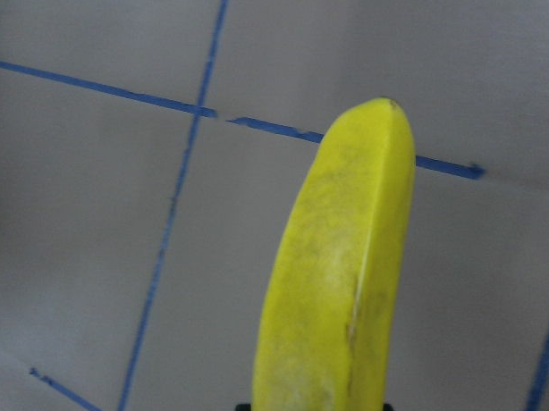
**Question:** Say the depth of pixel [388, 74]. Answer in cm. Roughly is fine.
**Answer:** 41 cm.

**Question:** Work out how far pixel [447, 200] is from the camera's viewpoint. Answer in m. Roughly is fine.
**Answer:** 0.38 m.

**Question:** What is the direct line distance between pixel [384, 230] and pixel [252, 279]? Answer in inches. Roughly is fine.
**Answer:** 13 in.

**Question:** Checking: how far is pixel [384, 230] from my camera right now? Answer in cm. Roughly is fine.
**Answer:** 12 cm.

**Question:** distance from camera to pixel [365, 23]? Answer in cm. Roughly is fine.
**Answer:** 42 cm.

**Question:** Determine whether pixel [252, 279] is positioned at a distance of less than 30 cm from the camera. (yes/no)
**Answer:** No.

